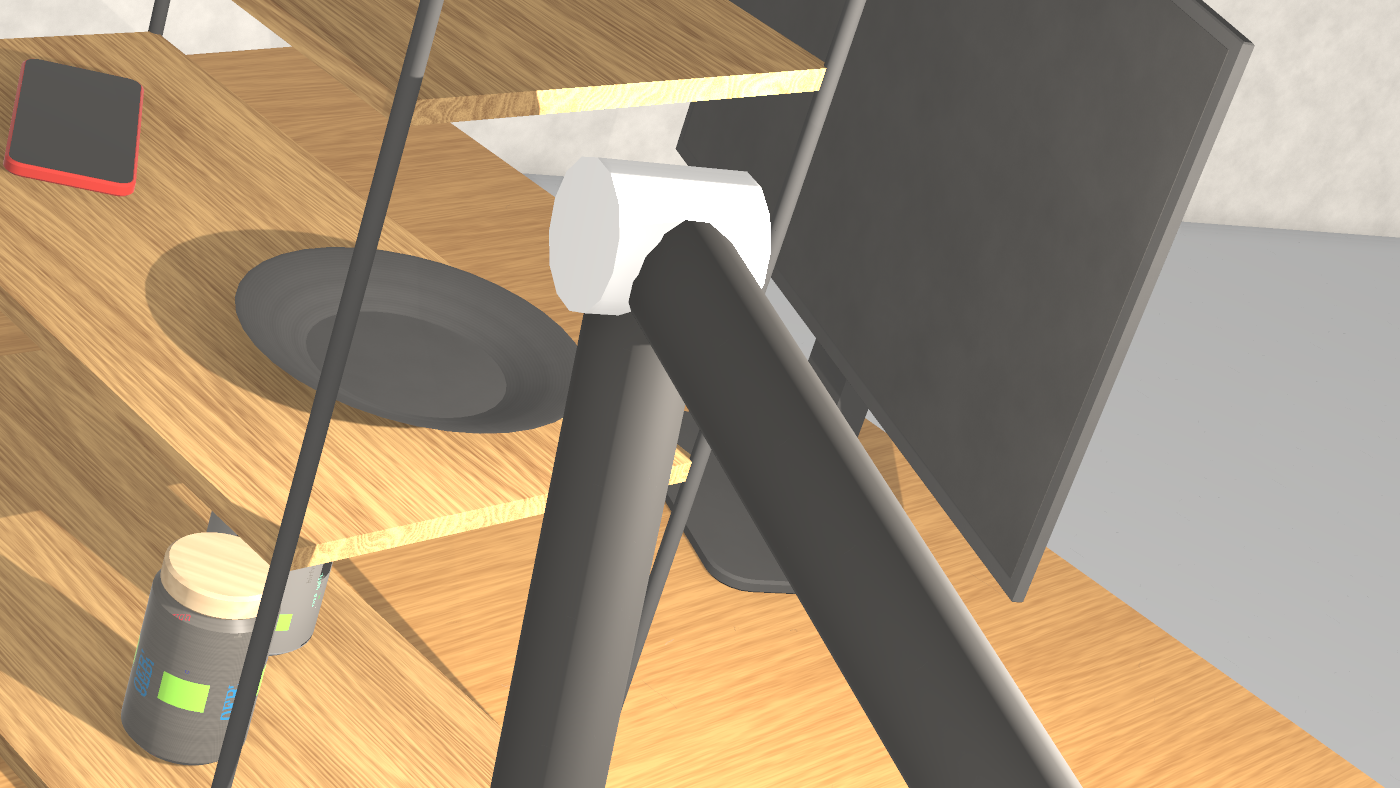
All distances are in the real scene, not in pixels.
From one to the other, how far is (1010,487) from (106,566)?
53.9 centimetres

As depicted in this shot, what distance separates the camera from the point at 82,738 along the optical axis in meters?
1.464

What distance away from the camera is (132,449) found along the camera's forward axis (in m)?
1.731

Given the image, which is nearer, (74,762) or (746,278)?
(746,278)

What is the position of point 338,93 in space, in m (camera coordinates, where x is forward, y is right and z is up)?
(2.350, -0.309, 0.257)

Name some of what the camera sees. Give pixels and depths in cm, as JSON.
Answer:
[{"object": "jar", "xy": [194, 647], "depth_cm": 142.8}, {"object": "plate", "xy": [413, 340], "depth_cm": 145.9}]

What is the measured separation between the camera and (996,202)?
1.691 meters

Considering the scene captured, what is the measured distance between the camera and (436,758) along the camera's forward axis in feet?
5.058

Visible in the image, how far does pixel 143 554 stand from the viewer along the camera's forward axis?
1.632 metres

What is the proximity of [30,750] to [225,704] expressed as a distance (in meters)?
0.104

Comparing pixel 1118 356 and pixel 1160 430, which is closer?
pixel 1118 356

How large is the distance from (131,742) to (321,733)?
11.0 cm

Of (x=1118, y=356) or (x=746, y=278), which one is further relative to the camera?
(x=1118, y=356)

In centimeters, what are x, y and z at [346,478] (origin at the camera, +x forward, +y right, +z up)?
(132.4, -17.0, -4.1)

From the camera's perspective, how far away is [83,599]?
1.575m

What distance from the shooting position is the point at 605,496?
3.804 feet

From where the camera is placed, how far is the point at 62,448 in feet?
5.603

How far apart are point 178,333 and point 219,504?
149mm
